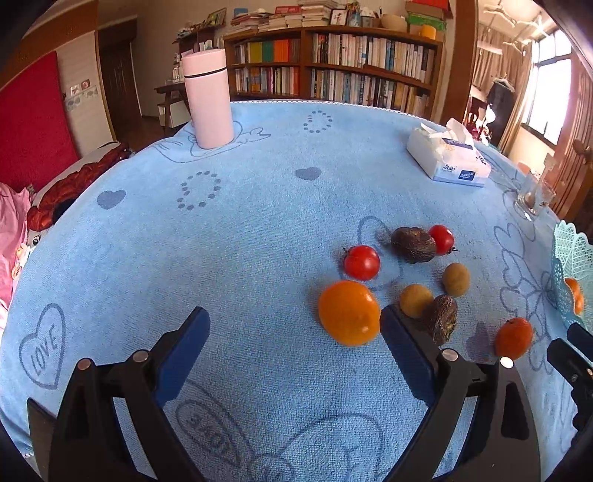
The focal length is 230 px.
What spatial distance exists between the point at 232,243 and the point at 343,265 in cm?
9.3

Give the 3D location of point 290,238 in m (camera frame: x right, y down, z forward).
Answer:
(-0.003, -0.005, 0.195)

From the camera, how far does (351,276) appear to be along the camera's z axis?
0.17 m

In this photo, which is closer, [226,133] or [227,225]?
[227,225]

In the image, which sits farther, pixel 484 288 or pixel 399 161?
pixel 399 161

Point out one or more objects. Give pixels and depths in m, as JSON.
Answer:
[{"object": "big orange fruit", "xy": [349, 312], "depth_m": 0.125}]

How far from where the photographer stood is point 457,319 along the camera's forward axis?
144mm

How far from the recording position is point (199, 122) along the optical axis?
0.943 ft

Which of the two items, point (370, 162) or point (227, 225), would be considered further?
point (370, 162)

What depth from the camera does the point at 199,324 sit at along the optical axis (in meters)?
0.10

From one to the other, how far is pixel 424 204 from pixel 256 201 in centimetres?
18.8

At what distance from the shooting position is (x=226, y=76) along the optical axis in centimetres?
25.4

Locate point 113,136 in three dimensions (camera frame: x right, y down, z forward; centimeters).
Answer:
(-251.2, -150.2, 215.6)

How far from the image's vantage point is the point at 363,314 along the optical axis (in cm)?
12.3

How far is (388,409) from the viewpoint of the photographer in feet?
0.35

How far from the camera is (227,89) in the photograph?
0.897 ft

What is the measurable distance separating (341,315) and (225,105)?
0.33 meters

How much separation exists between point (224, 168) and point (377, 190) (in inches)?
7.14
